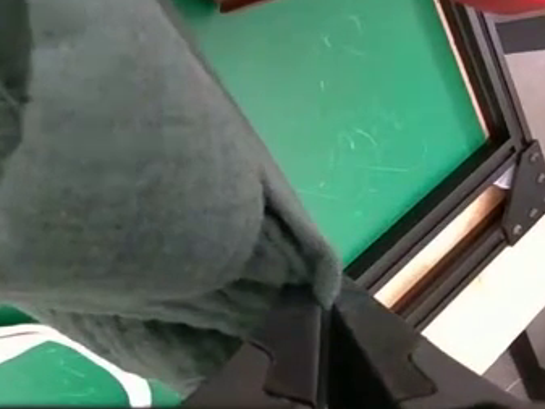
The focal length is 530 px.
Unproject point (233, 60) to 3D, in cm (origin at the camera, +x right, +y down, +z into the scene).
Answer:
(-2.2, -8.1, 29.7)

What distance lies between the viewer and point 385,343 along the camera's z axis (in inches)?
2.85

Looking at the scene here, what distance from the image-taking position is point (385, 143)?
0.35m

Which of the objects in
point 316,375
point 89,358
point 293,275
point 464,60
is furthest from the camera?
point 464,60

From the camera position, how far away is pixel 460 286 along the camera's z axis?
384mm

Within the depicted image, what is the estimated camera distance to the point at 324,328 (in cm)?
8.6

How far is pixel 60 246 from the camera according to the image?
0.12 metres

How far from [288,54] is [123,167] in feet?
0.72

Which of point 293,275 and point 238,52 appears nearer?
point 293,275

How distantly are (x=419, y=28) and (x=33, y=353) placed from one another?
30.7 cm

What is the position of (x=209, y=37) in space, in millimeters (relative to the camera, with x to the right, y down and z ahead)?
(-35, -91, 289)

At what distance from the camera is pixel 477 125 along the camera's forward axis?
389 mm

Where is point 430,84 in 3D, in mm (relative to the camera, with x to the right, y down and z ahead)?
(109, -82, 364)

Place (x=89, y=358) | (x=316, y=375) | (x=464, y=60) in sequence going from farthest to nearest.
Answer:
1. (x=464, y=60)
2. (x=89, y=358)
3. (x=316, y=375)

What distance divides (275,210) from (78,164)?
4.6 centimetres

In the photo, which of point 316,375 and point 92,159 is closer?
point 316,375

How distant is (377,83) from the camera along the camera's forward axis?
34.4 centimetres

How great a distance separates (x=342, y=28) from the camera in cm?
32.6

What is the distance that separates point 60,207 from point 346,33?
25.6cm

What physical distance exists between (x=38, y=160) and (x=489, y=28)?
34.4cm

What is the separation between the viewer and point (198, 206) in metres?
0.11

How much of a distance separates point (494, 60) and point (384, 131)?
0.10 m

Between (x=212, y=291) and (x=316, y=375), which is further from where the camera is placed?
(x=212, y=291)
